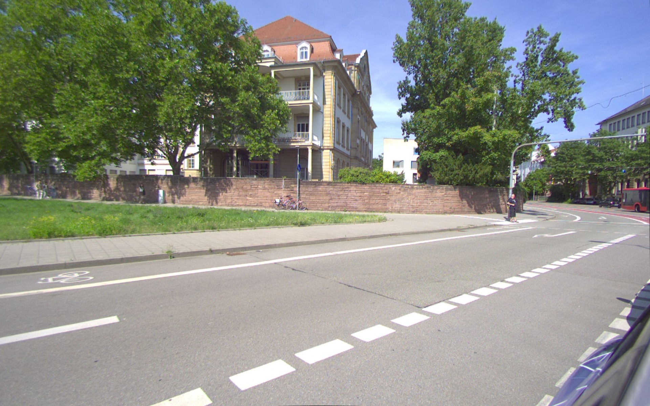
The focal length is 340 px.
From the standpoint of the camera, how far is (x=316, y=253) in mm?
8963

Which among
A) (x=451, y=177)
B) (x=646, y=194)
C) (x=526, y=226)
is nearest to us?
(x=526, y=226)

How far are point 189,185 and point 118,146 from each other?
282 inches

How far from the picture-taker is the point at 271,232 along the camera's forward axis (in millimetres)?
11992

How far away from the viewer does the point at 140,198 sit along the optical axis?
27.5 metres

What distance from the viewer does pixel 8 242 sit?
330 inches

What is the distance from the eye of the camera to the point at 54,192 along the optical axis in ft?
104

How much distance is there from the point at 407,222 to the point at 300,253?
399 inches

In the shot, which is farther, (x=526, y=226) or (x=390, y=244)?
(x=526, y=226)

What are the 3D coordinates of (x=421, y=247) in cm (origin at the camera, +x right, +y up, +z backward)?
(316, -144, -1048)

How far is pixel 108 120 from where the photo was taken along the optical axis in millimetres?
25596

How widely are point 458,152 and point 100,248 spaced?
27.2m

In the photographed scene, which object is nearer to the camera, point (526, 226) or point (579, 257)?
point (579, 257)

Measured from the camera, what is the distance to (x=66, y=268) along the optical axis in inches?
266

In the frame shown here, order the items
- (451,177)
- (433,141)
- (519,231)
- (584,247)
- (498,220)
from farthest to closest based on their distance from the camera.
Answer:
(433,141) → (451,177) → (498,220) → (519,231) → (584,247)

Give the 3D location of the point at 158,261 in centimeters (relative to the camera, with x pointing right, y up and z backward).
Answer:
(-368, -135, -765)

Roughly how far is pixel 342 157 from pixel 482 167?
1881 centimetres

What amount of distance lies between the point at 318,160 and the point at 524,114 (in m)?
20.3

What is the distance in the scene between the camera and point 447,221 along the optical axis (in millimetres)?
19568

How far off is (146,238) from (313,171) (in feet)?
95.0

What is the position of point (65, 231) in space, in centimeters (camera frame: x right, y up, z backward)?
(-702, -85, -925)

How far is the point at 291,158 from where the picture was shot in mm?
38820

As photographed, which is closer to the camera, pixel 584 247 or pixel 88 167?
pixel 584 247
